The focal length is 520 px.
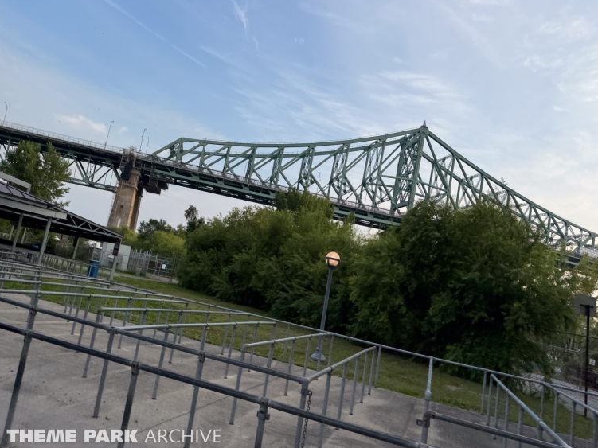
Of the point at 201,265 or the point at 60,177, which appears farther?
the point at 60,177

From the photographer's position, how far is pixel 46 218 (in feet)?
76.9

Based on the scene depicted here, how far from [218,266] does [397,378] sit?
77.1 ft

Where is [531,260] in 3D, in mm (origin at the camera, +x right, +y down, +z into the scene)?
(7888, 1244, 17755)

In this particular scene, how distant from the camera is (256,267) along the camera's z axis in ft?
100.0

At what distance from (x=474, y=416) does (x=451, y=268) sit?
984 centimetres

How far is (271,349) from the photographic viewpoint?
6894 mm

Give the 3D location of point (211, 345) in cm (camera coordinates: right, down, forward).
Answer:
(-202, 282, 1212)

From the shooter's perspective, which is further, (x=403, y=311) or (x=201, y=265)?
(x=201, y=265)

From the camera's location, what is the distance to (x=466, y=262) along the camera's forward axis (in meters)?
18.4

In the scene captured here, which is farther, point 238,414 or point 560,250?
point 560,250

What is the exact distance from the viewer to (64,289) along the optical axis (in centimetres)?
1574

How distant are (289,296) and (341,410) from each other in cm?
1817

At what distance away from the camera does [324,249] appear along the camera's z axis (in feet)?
92.0

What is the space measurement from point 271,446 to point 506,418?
3.71 meters

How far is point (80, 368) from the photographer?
20.7ft

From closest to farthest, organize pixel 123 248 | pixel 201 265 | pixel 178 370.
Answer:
pixel 178 370, pixel 201 265, pixel 123 248

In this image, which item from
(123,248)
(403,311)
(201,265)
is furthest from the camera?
(123,248)

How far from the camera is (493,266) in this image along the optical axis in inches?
700

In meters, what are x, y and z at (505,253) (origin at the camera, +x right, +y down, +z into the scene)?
(6.90, 0.99, 17.50)

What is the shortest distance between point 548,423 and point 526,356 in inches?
331

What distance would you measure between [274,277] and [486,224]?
12810 mm

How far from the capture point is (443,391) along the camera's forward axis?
1253 cm
